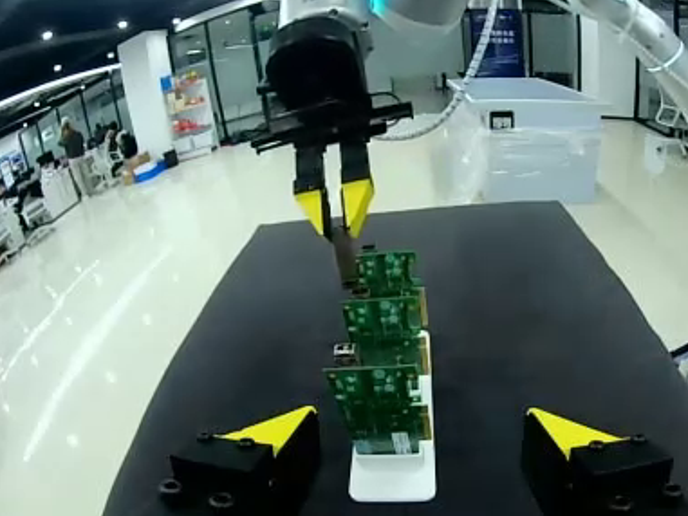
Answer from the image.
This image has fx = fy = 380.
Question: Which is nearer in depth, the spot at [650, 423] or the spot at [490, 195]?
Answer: The spot at [650, 423]

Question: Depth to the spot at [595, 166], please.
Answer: 2.18 metres

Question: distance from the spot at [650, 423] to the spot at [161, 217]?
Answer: 4.19 metres

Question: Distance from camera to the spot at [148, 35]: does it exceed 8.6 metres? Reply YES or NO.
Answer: NO

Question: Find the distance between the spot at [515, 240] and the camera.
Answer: 0.64 metres

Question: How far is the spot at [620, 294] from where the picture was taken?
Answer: 0.45 metres

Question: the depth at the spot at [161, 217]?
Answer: 3.73 metres

